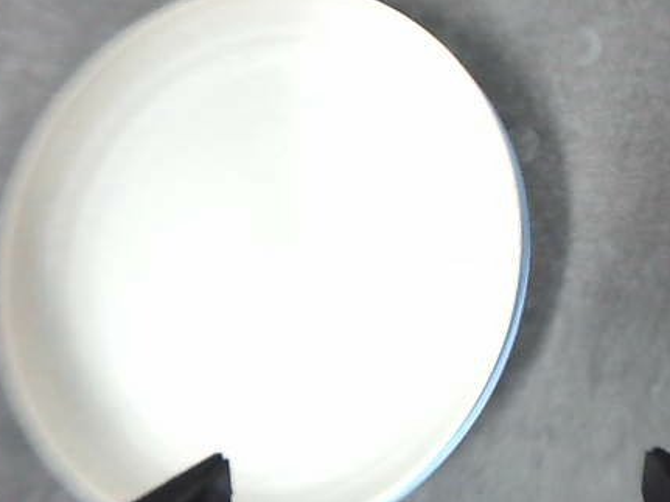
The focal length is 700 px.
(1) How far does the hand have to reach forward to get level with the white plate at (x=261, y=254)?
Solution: Around 0.166 m
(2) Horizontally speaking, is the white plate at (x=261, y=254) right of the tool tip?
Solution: Nope
